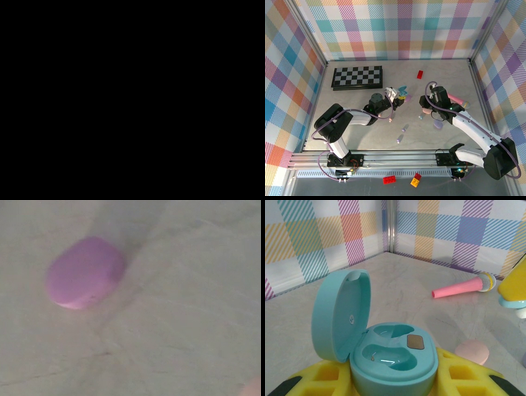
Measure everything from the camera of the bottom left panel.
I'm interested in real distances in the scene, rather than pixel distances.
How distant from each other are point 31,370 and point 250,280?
6.80 inches

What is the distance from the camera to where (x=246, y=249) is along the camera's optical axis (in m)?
0.247

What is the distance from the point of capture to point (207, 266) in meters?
0.254

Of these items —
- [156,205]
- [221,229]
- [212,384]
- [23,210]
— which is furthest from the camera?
[23,210]

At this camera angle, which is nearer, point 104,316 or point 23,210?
point 104,316

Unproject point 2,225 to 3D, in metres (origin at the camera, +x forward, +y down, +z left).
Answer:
(0.335, -0.069, 0.122)

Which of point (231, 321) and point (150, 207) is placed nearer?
point (231, 321)

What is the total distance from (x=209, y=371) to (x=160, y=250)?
90 mm

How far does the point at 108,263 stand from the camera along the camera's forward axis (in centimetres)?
25.4

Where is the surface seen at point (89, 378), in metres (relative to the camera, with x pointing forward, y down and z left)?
(0.265, 0.059, 0.030)

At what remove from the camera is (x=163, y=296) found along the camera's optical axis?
0.260 metres

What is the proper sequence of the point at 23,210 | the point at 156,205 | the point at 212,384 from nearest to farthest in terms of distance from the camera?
1. the point at 212,384
2. the point at 156,205
3. the point at 23,210

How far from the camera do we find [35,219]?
322 millimetres

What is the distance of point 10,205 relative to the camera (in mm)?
337

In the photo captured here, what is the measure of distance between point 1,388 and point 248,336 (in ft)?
0.636

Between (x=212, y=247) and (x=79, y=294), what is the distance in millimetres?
95

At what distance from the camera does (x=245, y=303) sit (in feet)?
0.786

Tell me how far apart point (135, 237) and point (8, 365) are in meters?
0.147

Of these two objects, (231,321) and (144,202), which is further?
(144,202)

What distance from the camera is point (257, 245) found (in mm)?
245

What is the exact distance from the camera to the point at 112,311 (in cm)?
27.2

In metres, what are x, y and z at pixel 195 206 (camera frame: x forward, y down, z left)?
(0.267, -0.065, -0.045)

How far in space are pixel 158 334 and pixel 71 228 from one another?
4.63 inches
